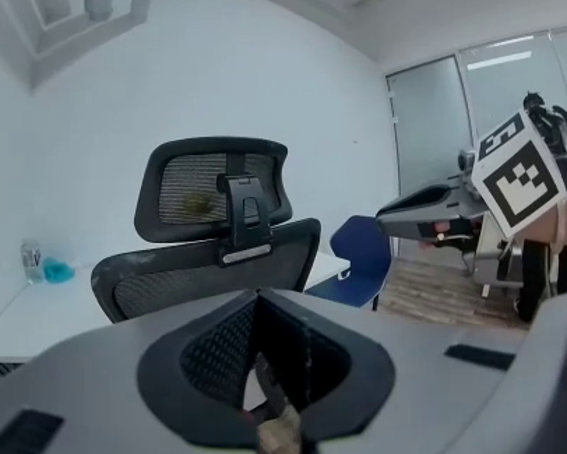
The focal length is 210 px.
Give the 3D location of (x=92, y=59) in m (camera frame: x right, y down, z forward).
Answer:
(-0.847, -0.714, 0.509)

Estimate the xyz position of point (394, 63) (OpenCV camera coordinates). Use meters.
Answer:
(1.402, -1.826, 1.906)

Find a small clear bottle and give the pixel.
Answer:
(34, 259)

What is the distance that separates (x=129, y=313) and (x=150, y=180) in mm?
253

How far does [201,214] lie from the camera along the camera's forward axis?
36.1 cm

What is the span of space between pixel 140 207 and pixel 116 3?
3.952ft

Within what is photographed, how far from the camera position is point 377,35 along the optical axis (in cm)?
183.4

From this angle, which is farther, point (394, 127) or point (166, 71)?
point (394, 127)

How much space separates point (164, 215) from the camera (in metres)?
0.334

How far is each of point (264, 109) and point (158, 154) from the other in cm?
107.7

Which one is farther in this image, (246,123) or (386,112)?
(386,112)

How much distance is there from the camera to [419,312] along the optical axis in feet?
5.452

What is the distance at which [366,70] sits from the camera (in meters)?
1.902

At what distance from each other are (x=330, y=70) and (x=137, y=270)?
78.75 inches

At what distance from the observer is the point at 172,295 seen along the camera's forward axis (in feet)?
1.161

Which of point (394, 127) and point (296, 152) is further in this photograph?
point (394, 127)

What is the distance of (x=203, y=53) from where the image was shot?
840 mm

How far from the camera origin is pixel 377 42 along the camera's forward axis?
188.7cm
